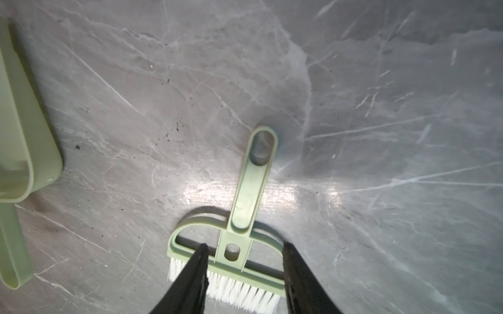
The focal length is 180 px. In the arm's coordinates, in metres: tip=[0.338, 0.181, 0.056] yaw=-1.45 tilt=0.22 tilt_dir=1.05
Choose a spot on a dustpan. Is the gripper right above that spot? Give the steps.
Dustpan: pixel (35, 169)
Spot straight below the gripper: (252, 208)
Offset right in the picture ~ -0.165 m
Offset up in the picture ~ 0.023 m
Picture right, in the arm's axes = (cos(yaw), sin(yaw)) = (cos(-1.45), sin(-1.45)) = (0.121, -0.993)
Picture up, in the arm's axes = (-sin(yaw), cos(yaw)) = (0.993, 0.121)
Move = offset right * picture right + offset up * picture up = -0.165 * (0.121, -0.993) + 0.023 * (0.993, 0.121) = (0.003, 0.167) m
New position = tip + move = (0.338, 0.181) + (0.003, 0.167) = (0.341, 0.348) m
Distance to move = sqrt(0.003**2 + 0.167**2) = 0.167 m
Lined up (within 0.02 m)? 0.167 >= 0.02, so no
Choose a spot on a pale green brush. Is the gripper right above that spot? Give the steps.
Pale green brush: pixel (249, 289)
Spot straight below the gripper: (252, 208)
Offset right in the picture ~ -0.004 m
Offset up in the picture ~ -0.089 m
Picture right, in the arm's axes = (cos(yaw), sin(yaw)) = (cos(-1.45), sin(-1.45)) = (0.121, -0.993)
Picture up, in the arm's axes = (-sin(yaw), cos(yaw)) = (0.993, 0.121)
Move = offset right * picture right + offset up * picture up = -0.004 * (0.121, -0.993) + (-0.089) * (0.993, 0.121) = (-0.089, -0.007) m
New position = tip + move = (0.338, 0.181) + (-0.089, -0.007) = (0.249, 0.174) m
Distance to move = sqrt((-0.089)**2 + (-0.007)**2) = 0.089 m
Lined up (within 0.02 m)? 0.089 >= 0.02, so no
